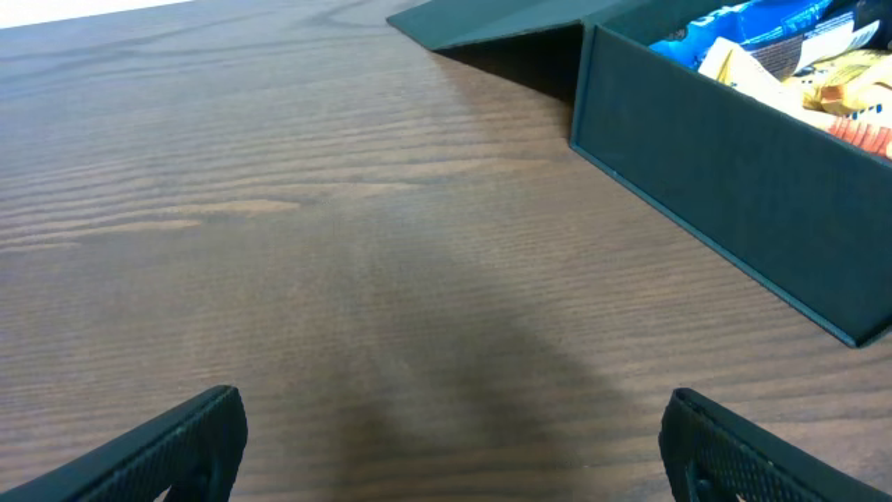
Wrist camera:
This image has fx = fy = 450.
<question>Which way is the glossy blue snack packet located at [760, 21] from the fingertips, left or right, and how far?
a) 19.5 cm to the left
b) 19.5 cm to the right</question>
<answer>b</answer>
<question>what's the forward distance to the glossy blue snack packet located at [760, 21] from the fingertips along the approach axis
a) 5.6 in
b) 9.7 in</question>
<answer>b</answer>
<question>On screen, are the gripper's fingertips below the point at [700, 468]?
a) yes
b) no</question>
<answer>b</answer>
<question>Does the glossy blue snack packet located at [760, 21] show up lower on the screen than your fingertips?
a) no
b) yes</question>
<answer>a</answer>
